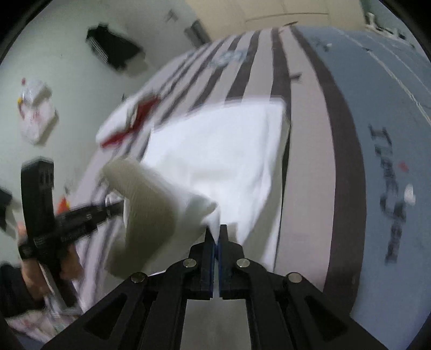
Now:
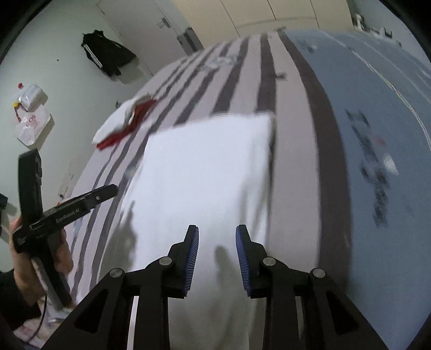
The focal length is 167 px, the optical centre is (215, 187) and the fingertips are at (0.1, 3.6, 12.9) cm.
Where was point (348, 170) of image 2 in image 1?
[367, 197]
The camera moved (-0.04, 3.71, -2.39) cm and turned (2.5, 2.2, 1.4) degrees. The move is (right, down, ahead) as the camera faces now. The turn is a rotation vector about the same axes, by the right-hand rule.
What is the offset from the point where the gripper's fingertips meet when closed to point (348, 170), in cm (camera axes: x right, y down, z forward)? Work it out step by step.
In image 1: (367, 197)
Lens distortion: too large to triangulate
Depth ≈ 15.9 cm
Right of the camera ≈ 16.6 cm
Down from the camera ≈ -2.2 cm
From the fingertips = (right, down, depth) − fingertips = (16.6, -2.2, 15.9) − (0.1, 3.6, 12.9) = (16.5, -5.8, 3.0) cm
Is that point where the fingertips would close? no
